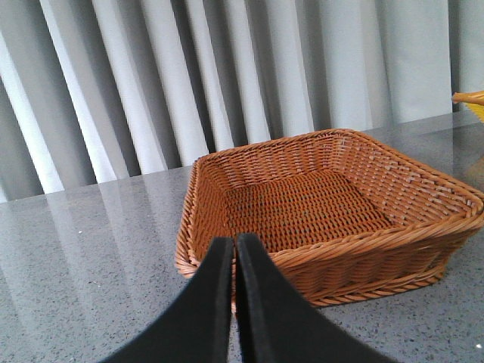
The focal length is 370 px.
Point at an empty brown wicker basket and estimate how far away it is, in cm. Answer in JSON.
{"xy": [423, 226], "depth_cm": 25.9}
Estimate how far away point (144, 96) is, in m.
0.74
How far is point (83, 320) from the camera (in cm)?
33.8
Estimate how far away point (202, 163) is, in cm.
53.3
